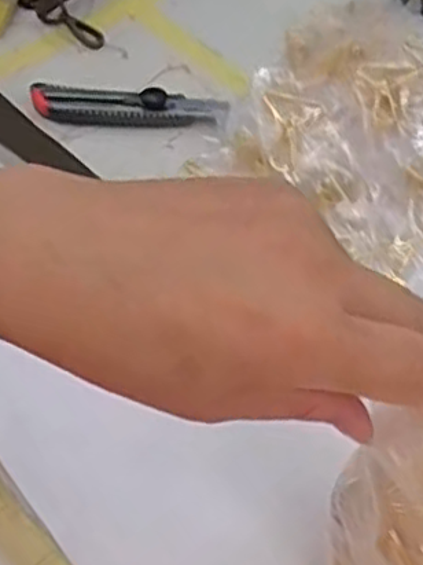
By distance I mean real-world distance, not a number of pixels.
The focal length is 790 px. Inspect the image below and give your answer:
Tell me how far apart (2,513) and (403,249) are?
319 mm

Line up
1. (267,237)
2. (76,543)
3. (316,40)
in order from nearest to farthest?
(267,237)
(76,543)
(316,40)

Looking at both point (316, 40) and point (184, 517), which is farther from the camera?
point (316, 40)

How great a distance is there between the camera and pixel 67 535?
0.465m

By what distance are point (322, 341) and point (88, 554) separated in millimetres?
286

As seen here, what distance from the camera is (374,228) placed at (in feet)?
1.855

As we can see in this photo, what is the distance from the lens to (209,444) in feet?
1.603

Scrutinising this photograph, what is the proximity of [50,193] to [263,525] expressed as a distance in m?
0.268

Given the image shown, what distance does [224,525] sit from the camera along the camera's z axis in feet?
1.536

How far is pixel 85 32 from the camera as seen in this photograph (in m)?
0.717

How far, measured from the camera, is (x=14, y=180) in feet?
0.932

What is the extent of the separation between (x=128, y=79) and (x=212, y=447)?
36.4 cm

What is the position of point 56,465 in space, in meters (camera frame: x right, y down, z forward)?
(-0.092, 0.110, 0.480)

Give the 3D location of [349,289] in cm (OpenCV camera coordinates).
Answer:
(4.4, 0.2, 24.7)

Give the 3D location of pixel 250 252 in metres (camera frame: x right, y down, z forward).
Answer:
(0.012, -0.009, 0.238)

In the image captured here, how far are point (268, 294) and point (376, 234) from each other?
35.0 cm

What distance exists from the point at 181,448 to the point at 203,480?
0.078 feet

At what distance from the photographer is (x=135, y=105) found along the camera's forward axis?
65.9 centimetres

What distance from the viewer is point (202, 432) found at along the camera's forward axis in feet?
1.615

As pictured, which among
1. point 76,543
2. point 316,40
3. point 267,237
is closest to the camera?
point 267,237

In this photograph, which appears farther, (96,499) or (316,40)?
(316,40)

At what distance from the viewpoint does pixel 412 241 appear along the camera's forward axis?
573mm

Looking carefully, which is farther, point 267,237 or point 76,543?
point 76,543
